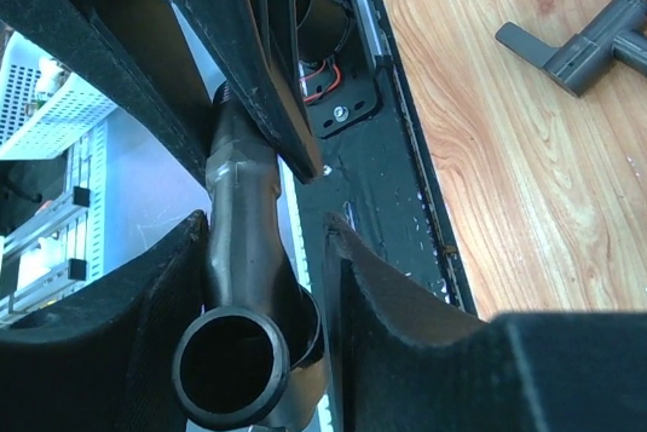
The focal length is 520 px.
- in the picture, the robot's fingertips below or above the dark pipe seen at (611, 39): below
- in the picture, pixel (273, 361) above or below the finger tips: below
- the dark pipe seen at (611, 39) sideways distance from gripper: right 199 millimeters
